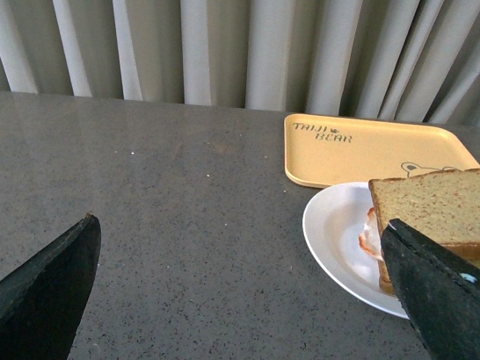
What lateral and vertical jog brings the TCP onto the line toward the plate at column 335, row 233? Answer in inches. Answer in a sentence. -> To face the plate at column 335, row 233 head-on, the hand should translate 5.7 inches to the right and 8.8 inches down.
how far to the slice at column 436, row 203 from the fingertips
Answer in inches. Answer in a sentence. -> Distance from the claw tips to the slice at column 436, row 203 is estimated at 14.3 inches.
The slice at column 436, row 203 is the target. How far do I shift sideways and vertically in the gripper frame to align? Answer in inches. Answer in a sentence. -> Aligning the claw with the slice at column 436, row 203 in the gripper frame takes 9.4 inches to the right and 6.4 inches down.
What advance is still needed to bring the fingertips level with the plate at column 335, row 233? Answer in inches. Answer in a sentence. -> The fingertips would draw level with the plate at column 335, row 233 after a forward move of 9.4 inches.
